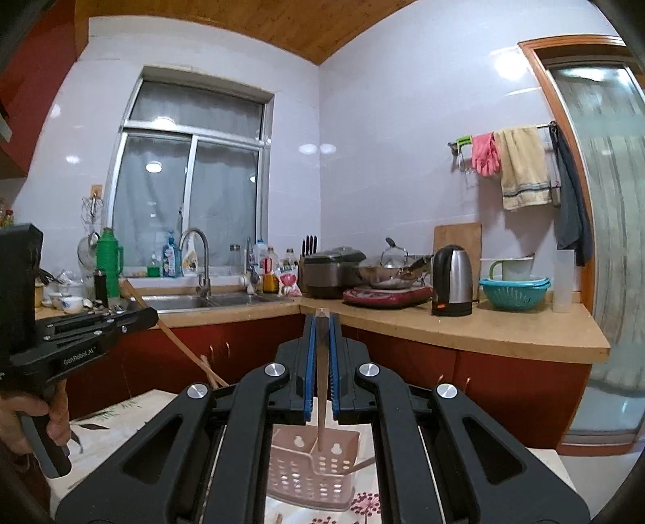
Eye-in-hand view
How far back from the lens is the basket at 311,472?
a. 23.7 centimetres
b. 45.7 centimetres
a
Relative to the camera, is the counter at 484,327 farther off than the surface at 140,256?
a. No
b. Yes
a
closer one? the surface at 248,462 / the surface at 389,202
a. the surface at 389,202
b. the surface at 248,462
b
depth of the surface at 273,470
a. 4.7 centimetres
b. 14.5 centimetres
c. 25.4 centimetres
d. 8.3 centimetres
c
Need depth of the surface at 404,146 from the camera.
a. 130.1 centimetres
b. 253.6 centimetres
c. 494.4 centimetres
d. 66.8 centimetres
a
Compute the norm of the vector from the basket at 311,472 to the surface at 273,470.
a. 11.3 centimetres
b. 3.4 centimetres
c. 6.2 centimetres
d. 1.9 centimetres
c
